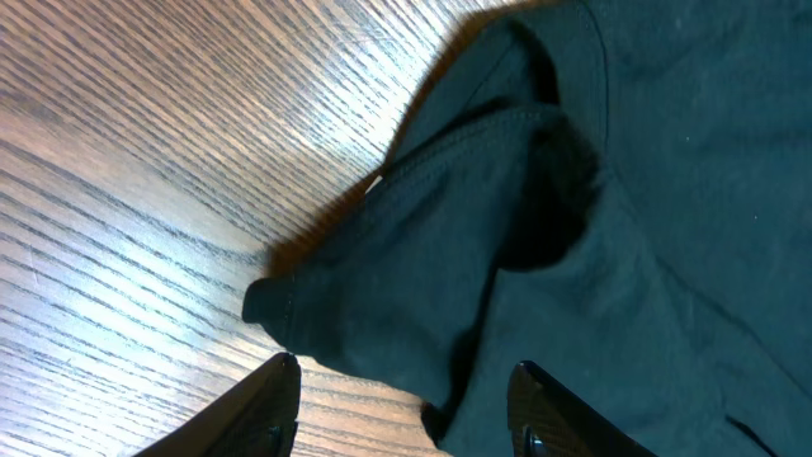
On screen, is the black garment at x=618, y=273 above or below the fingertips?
above
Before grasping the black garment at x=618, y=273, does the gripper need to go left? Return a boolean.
false
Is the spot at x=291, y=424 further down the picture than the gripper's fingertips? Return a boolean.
true
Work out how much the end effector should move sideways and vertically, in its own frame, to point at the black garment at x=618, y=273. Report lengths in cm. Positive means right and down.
(9.0, 2.1)
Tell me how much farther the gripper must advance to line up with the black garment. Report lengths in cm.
7.7
